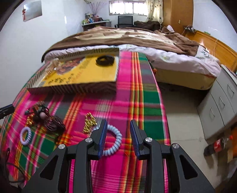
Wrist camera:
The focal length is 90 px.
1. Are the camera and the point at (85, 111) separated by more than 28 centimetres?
no
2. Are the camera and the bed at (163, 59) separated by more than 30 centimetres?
yes
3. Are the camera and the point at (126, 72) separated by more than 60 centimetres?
no
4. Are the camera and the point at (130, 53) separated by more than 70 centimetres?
no
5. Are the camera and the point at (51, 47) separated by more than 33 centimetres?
yes
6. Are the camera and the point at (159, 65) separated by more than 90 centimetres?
no
